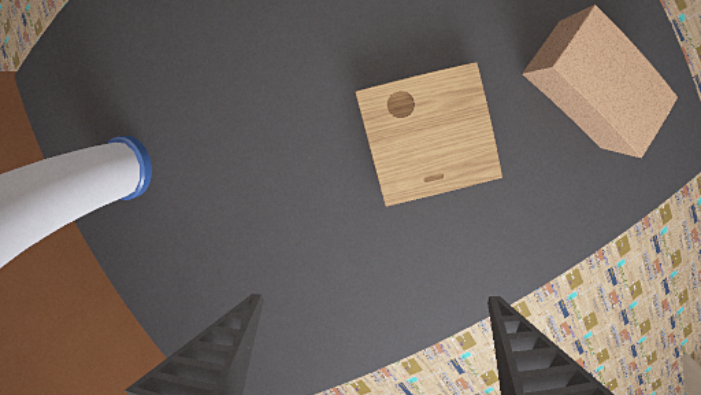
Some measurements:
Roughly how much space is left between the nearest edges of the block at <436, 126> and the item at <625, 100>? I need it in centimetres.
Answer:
around 5.9 centimetres
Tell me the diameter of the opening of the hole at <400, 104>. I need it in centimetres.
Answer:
around 3.0 centimetres
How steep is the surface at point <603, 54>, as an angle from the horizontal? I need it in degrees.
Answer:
around 0°
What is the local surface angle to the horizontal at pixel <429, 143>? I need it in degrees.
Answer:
around 0°
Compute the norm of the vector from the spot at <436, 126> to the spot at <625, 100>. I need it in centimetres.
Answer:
around 20.8 centimetres
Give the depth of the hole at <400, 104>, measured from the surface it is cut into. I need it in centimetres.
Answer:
around 1.6 centimetres
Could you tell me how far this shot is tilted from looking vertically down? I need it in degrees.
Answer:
around 15°
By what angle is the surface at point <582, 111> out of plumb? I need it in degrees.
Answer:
around 0°
